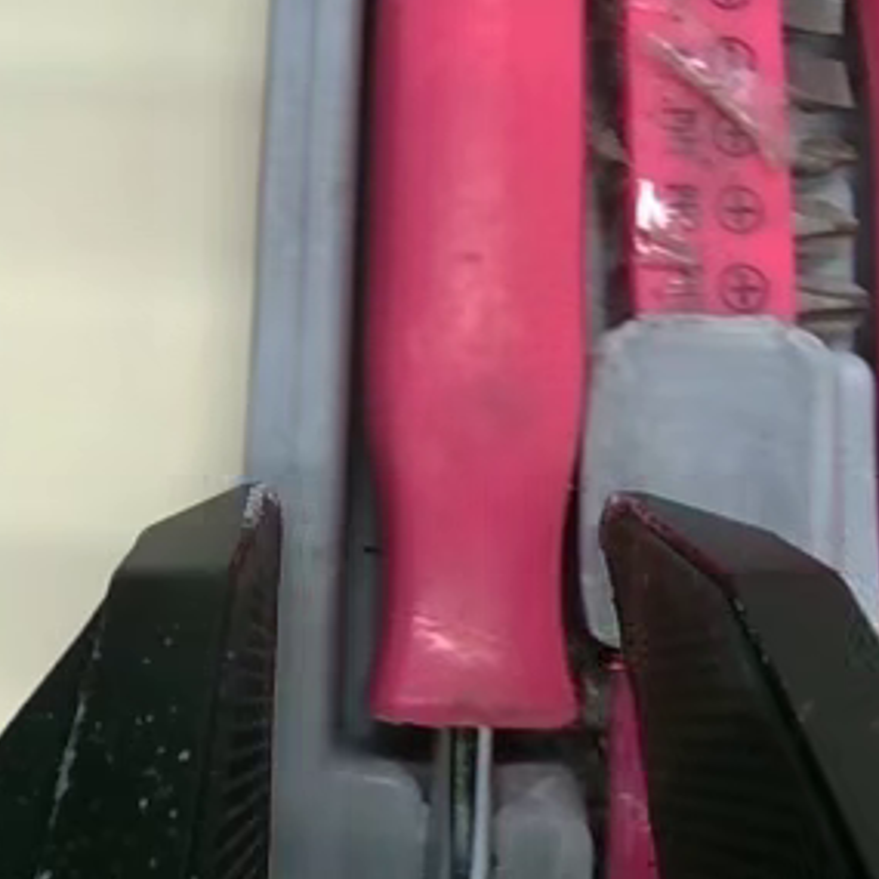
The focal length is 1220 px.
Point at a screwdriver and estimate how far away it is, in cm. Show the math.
Pixel: (479, 23)
Edge pixels: (377, 501), (565, 501)
Size in the image = 565 - 377 = 188 px
True size ≈ 1.7 cm
Depth = focal length · true size / size in the image = 1220 · 1.7 / 188 = 11.0 cm
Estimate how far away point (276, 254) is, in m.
0.113
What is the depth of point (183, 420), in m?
0.130
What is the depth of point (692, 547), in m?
0.085
